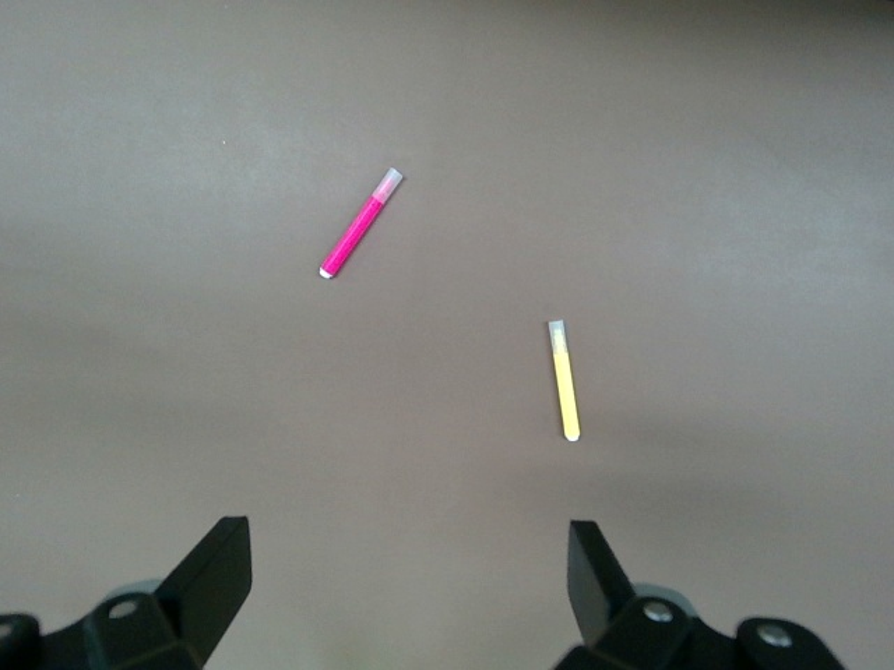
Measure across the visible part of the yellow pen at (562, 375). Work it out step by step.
Real span ≈ 13.3 cm
Edge pixels: (555, 322), (573, 442)
Span in pixels = √((573 − 555)² + (442 − 322)²) = 121 px
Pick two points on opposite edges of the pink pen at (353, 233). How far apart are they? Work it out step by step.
Real span ≈ 13.3 cm
Edge pixels: (324, 276), (397, 171)
Span in pixels = √((397 − 324)² + (276 − 171)²) = 128 px
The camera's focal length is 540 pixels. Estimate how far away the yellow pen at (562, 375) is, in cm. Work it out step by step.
Distance = focal length × real span / span in pixels = 540 × 13.3 / 121 = 59.4 cm
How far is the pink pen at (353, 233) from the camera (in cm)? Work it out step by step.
Distance = focal length × real span / span in pixels = 540 × 13.3 / 128 = 56.1 cm
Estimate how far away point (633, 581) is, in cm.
61.4
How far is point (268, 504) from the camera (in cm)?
61.2
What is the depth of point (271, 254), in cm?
57.2
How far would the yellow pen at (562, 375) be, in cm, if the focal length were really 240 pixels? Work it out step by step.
Distance = focal length × real span / span in pixels = 240 × 13.3 / 121 = 26.4 cm
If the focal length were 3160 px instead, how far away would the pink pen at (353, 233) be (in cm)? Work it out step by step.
Distance = focal length × real span / span in pixels = 3160 × 13.3 / 128 = 328.3 cm
